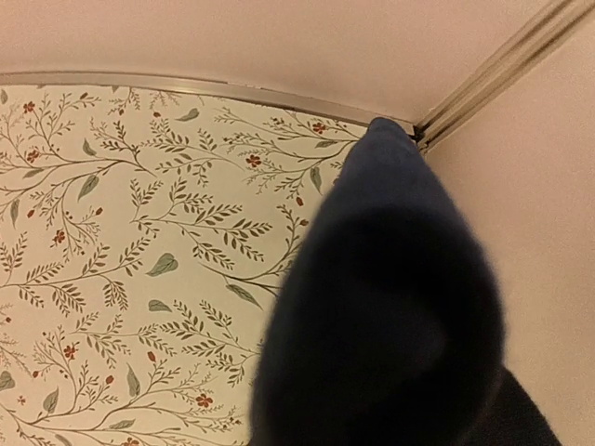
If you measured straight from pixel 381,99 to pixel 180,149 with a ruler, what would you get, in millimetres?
254 millimetres.

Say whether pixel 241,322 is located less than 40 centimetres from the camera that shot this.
Yes.

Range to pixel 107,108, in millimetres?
302 millimetres.

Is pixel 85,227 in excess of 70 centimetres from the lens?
No.

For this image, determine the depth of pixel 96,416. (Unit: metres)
0.218 metres.

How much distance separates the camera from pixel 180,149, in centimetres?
31.4 centimetres.

